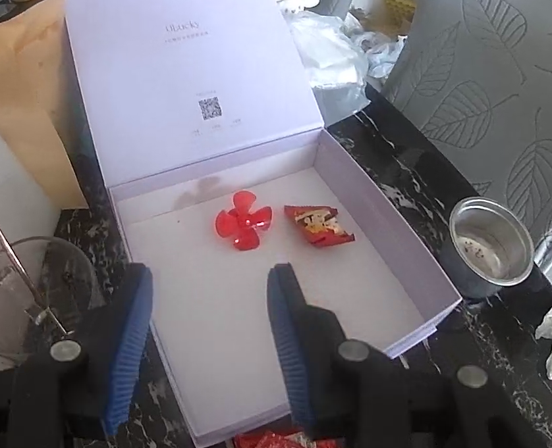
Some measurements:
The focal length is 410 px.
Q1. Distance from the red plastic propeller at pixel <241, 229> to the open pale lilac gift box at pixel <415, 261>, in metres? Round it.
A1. 0.16 metres

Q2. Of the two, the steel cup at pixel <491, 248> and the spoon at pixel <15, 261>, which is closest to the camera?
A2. The spoon

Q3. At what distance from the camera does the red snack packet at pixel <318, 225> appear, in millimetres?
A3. 365 millimetres

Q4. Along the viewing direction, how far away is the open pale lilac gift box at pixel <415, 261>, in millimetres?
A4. 339 millimetres

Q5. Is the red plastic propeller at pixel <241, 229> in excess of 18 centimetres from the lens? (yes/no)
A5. Yes

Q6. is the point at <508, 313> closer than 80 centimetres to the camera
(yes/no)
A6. Yes

